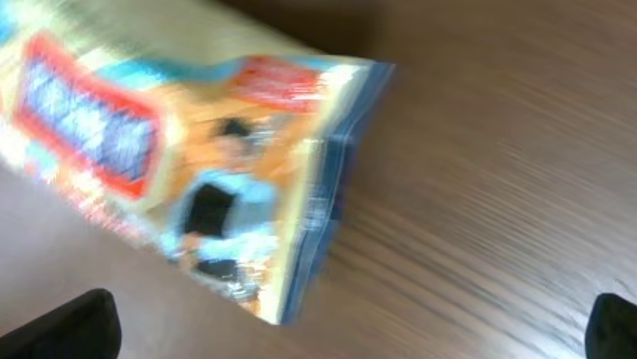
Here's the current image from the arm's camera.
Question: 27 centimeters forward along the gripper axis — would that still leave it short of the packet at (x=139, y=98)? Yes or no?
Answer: No

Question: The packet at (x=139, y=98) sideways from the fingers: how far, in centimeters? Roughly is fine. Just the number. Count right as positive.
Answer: -8

